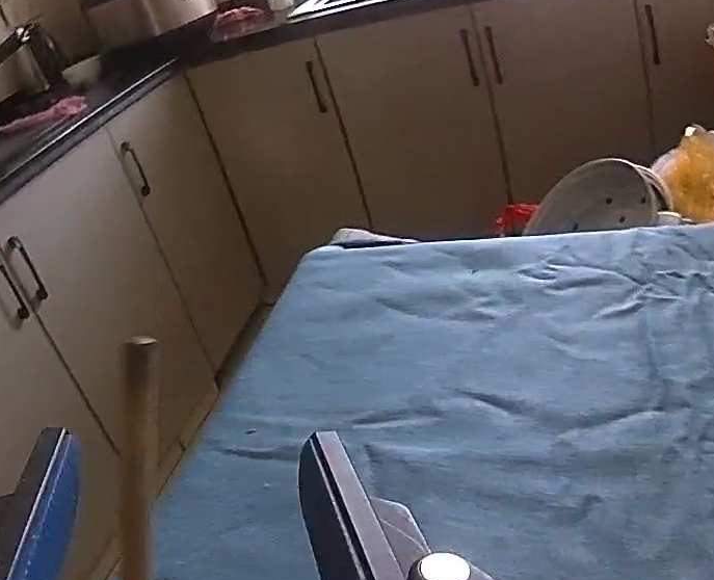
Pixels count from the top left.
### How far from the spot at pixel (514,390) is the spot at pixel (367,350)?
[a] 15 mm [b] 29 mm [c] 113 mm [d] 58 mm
[c] 113 mm

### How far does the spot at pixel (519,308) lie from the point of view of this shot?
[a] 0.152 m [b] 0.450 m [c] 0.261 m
[b] 0.450 m

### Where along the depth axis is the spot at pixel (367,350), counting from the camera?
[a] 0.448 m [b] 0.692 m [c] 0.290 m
[a] 0.448 m

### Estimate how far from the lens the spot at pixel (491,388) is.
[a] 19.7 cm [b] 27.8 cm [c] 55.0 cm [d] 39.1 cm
[d] 39.1 cm

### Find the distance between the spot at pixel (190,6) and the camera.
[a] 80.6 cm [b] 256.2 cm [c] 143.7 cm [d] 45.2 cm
[c] 143.7 cm

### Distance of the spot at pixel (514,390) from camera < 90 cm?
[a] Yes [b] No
[a] Yes

